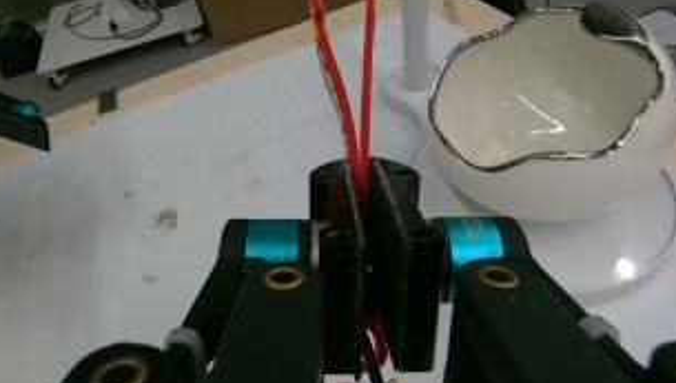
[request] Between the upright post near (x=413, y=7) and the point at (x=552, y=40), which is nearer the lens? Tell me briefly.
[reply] The point at (x=552, y=40), it seems.
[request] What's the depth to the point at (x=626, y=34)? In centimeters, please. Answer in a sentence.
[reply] The camera is 25.1 centimetres from the point at (x=626, y=34).
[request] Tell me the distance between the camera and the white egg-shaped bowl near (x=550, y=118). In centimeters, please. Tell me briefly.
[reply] Roughly 33.3 centimetres.
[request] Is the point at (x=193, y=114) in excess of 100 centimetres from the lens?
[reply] No
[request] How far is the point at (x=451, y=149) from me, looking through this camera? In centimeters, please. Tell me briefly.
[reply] Looks like 27.9 centimetres.
